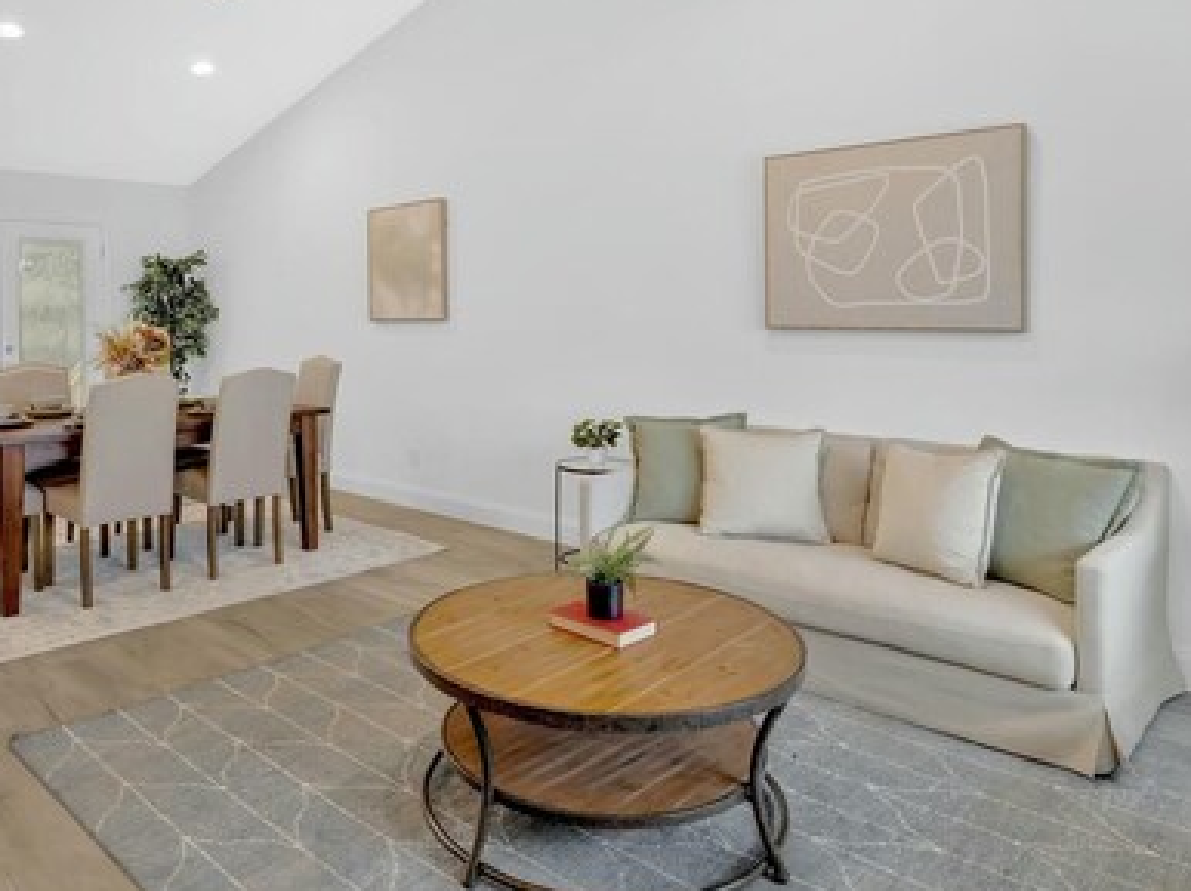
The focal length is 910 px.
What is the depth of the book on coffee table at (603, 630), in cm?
245.1
